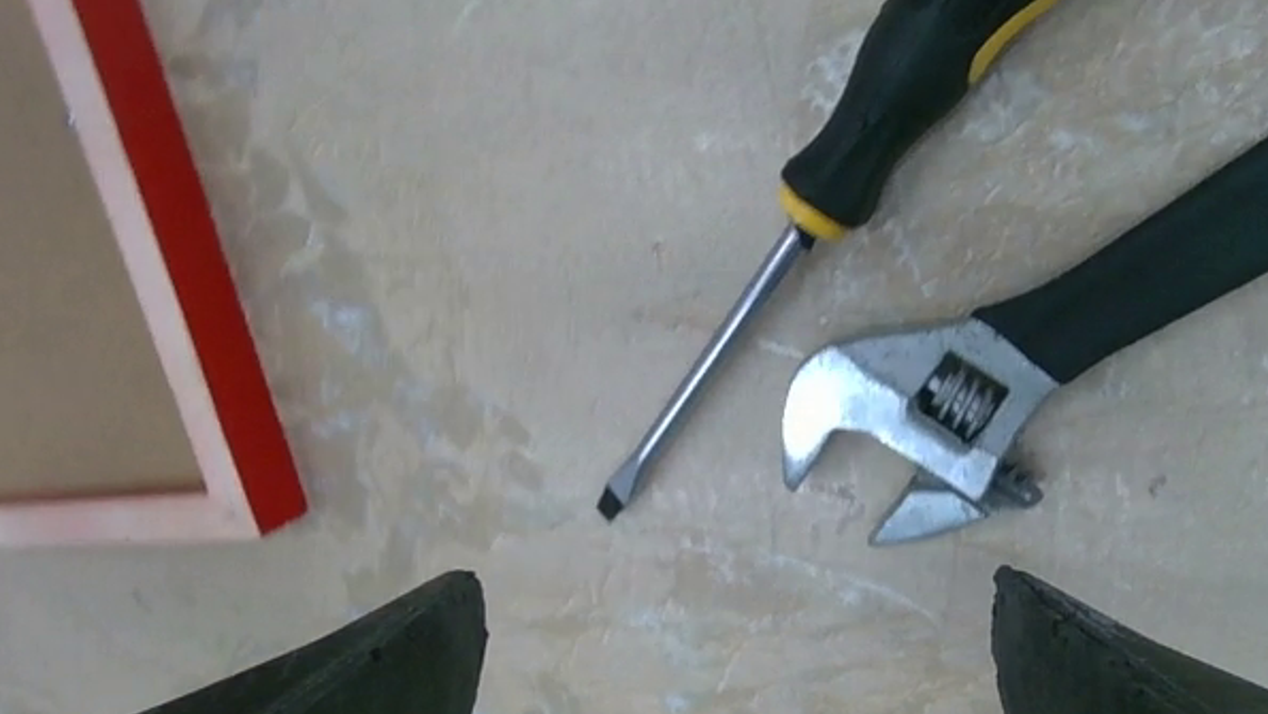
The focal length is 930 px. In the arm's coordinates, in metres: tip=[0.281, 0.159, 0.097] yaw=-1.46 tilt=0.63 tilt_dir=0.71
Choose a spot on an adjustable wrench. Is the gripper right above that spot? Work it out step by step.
Adjustable wrench: at (938, 388)
Spot straight below the gripper: (867, 451)
Gap right in the picture: about 0.017 m
Gap up in the picture: about 0.019 m
Picture right, in the arm's axes = (cos(yaw), sin(yaw)) = (cos(-1.46), sin(-1.46)) = (0.111, -0.994)
Picture up, in the arm's axes = (-sin(yaw), cos(yaw)) = (0.994, 0.111)
Move = gap right * picture right + gap up * picture up = 0.017 * (0.111, -0.994) + 0.019 * (0.994, 0.111) = (0.021, -0.015) m
New position = tip + move = (0.281, 0.159) + (0.021, -0.015) = (0.302, 0.144) m
Length of the move = sqrt(0.021^2 + (-0.015)^2) = 0.026 m
Lined up (within 0.02 m)? 0.026 >= 0.02, so no
